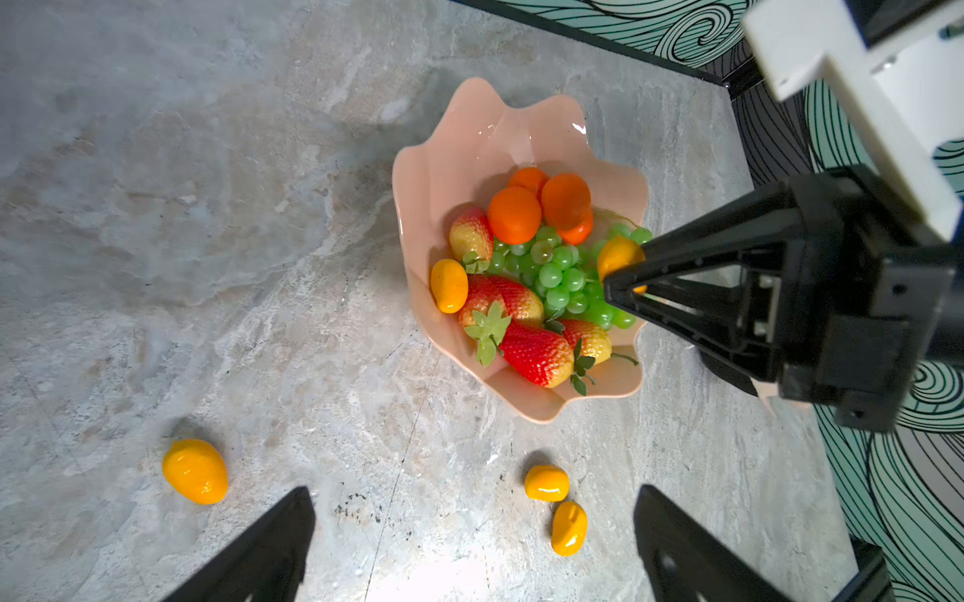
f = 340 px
Comparing closeness to the camera, which of these claims is accurate: the longer yellow fruit at pixel [196, 471] is nearer or the small yellow-orange oval fruit at pixel [547, 479] is nearer? Answer: The longer yellow fruit is nearer.
Suppose the gripper grabbed at its current spot and missed the longer yellow fruit at pixel [196, 471]; from the camera's view, was the longer yellow fruit at pixel [196, 471] to the left or right of the miss? Answer: Left.
Measuring each object's horizontal distance from the right edge of the image, which is farther, the small yellow-orange oval fruit at pixel [547, 479] or the longer yellow fruit at pixel [196, 471]? Answer: The longer yellow fruit.
If a background remover erased everything farther away than the nearer of the small yellow-orange oval fruit at pixel [547, 479] and the longer yellow fruit at pixel [196, 471], would the small yellow-orange oval fruit at pixel [547, 479] survive? Answer: No.
